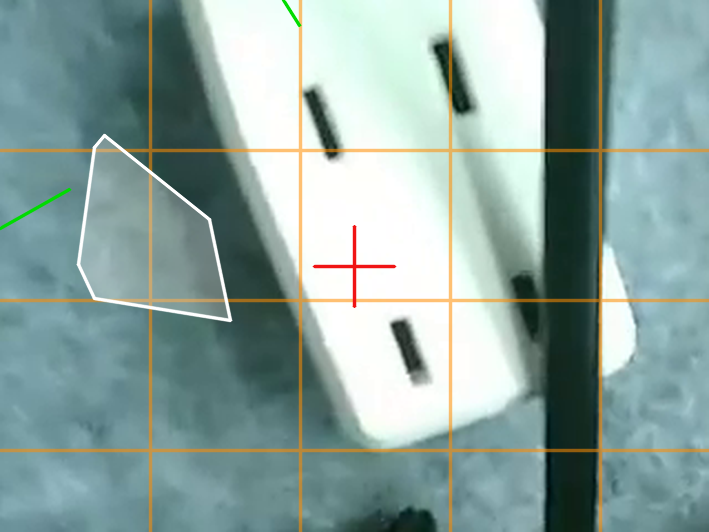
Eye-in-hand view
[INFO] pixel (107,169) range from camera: 10.9 centimeters
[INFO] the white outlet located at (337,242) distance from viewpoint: 8.8 centimeters
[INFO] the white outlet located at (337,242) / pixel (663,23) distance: 4.2 centimeters
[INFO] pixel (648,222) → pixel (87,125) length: 5.9 centimeters
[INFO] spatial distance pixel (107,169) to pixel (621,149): 5.3 centimeters
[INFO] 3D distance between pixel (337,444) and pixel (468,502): 1.7 centimeters
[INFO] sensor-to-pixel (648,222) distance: 10.6 centimeters
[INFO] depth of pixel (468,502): 11.6 centimeters
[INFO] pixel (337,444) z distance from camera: 11.5 centimeters
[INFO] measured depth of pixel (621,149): 10.4 centimeters
